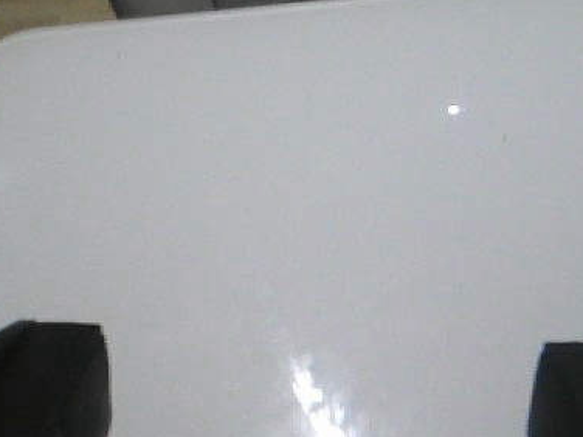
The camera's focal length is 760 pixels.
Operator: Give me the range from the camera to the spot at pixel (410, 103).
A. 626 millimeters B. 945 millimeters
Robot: A
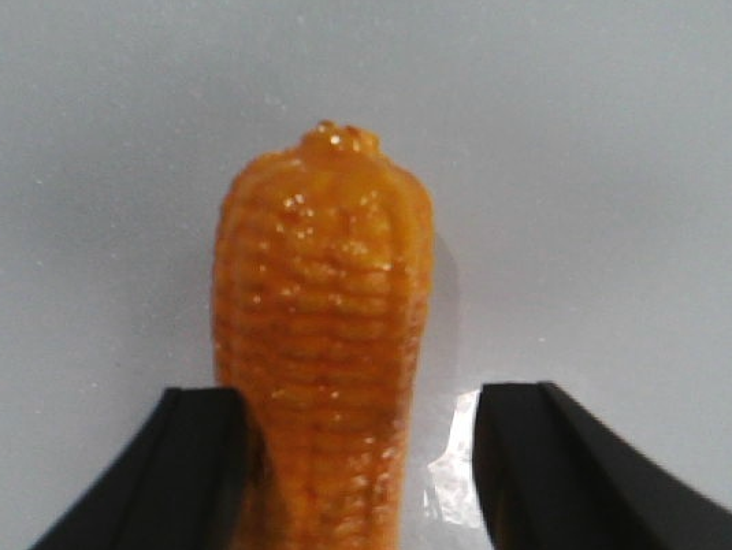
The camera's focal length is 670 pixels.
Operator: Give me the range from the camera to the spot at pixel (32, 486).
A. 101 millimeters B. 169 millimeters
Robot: B
